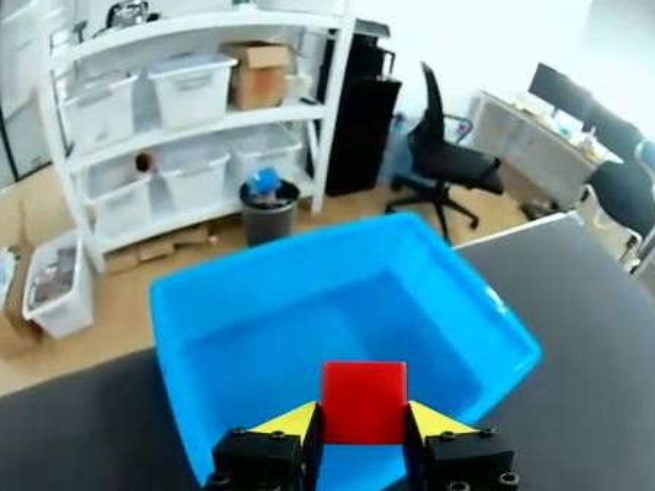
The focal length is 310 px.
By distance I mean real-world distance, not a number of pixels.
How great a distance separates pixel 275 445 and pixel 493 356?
0.201m

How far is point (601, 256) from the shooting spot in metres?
0.436

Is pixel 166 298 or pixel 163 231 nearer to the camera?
pixel 166 298

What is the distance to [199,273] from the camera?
19.2 cm

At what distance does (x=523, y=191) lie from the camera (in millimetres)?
2258

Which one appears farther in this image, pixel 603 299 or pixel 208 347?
pixel 603 299

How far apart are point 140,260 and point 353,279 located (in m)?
1.292

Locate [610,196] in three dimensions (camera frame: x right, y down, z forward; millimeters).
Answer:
(1360, -310, 1012)

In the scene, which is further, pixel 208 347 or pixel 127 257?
pixel 127 257

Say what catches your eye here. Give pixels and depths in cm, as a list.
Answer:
- red cube (365, 400): 10.2 cm
- blue plastic box (236, 411): 18.9 cm

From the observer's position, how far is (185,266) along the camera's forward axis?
1.240 m

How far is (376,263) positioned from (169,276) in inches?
7.19

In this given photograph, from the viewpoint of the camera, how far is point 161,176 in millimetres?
1088

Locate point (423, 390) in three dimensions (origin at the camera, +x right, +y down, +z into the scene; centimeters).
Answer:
(7.5, 11.4, 21.6)

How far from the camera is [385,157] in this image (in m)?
1.748

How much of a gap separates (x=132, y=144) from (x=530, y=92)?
3124mm

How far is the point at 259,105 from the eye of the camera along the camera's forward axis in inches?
43.11

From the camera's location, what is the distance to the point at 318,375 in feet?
0.717
